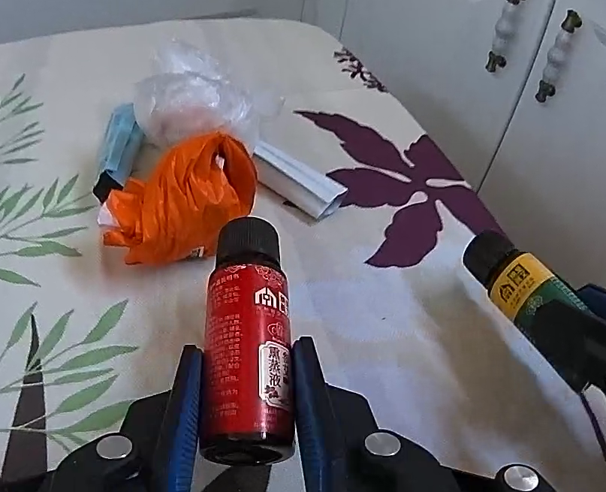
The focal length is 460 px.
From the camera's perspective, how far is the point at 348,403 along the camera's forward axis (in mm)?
93

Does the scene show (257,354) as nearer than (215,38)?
Yes

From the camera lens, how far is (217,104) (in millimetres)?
167

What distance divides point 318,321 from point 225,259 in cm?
4.8

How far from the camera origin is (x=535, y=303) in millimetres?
140

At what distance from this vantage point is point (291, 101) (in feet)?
0.87

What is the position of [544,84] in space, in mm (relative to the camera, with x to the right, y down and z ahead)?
(279, -179, 449)

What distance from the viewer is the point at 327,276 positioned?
0.576 feet

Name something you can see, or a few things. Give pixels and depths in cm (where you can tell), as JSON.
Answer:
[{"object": "white box", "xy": [301, 184], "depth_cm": 19.4}, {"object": "clear plastic bag", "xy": [196, 101]}, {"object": "crumpled orange bag", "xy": [188, 206], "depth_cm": 14.9}, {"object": "black cap", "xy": [249, 242], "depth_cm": 13.2}, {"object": "blue packet", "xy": [117, 150], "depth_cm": 19.4}]

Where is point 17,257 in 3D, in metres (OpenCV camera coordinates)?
(-0.113, 0.005, 0.158)

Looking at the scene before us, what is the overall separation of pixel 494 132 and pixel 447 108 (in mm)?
82

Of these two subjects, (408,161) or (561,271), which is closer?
(408,161)

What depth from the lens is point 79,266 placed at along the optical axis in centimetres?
16.0

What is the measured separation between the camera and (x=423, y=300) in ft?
0.57

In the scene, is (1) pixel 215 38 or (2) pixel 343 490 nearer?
(2) pixel 343 490

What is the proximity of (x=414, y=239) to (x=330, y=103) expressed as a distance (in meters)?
0.12

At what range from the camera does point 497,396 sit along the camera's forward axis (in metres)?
0.15

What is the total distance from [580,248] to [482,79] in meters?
0.25
